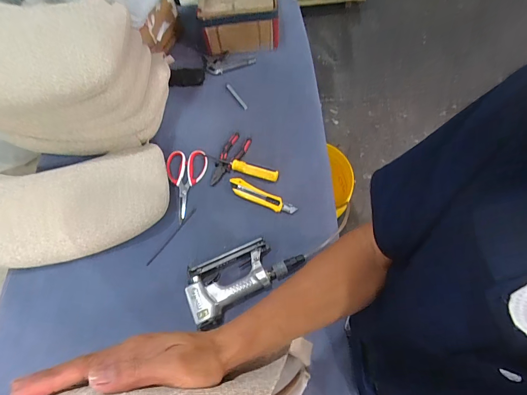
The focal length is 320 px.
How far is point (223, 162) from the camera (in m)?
0.789
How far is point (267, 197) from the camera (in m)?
0.747
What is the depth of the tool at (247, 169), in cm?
77.2
